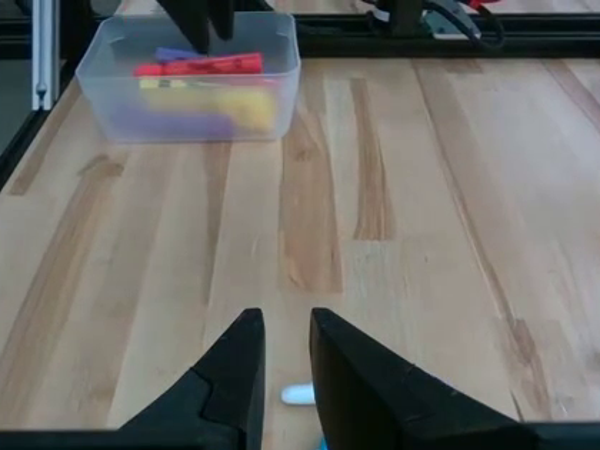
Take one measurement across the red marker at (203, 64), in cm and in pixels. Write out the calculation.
Real size ≈ 12.3 cm
Edges: (137, 66), (261, 63)
Size in pixels = √((261 - 137)² + (66 - 63)²) = 124 px
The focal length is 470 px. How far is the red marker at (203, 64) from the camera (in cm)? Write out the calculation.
Distance = focal length × real size / size in pixels = 470 × 12.3 / 124 = 46.6 cm
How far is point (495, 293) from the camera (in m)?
0.30
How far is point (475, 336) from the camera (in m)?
0.28
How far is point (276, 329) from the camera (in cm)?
28.7
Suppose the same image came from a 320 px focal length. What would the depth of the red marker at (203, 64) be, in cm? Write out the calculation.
Distance = focal length × real size / size in pixels = 320 × 12.3 / 124 = 31.7 cm
